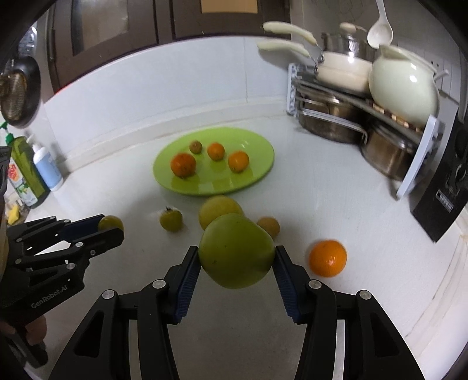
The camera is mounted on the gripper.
From what you can see, is the large green fruit near (236, 251) too wide to fit between fingers opened to 0.09 m?
Options: No | Yes
No
Would you say the large green fruit near (236, 251) is closer to the viewer than the plate near (213, 177), or farther from the viewer?
Options: farther | closer
closer
To be placed on the orange near (327, 256), does the plate near (213, 177) have to go down or up in the frame?
Options: up | down
down
The large green fruit near (236, 251) remains still. In the picture, must the plate near (213, 177) travel down or up to get to it?
Options: up | down
down
Would moving the orange near (327, 256) left or right bring it to the horizontal centre of the image?
Options: right | left
left
Which horizontal direction in the frame leads the orange near (327, 256) to the large green fruit near (236, 251)?
Options: right | left
left
